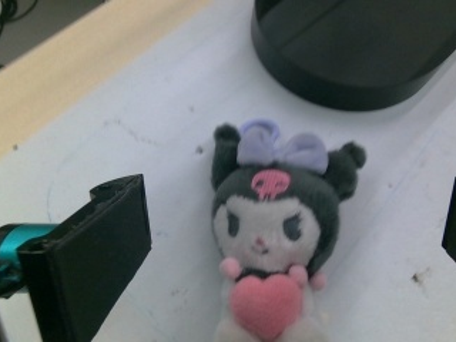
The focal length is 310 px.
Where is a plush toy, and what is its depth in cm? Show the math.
Location: (282, 183)
Edge pixels: (214, 230), (338, 230)
Size in the image = 338 - 214 = 124 px
Physical size ≈ 6.0 cm
Distance = focal length * physical size / size in the image = 310 * 6.0 / 124 = 15.0 cm
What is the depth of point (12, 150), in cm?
20.3
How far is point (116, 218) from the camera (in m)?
0.075
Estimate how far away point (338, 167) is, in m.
0.171
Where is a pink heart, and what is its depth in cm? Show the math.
Location: (265, 301)
Edge pixels: (231, 307), (301, 307)
Size in the image = 301 - 231 = 70 px
Physical size ≈ 2.9 cm
Distance = focal length * physical size / size in the image = 310 * 2.9 / 70 = 12.8 cm
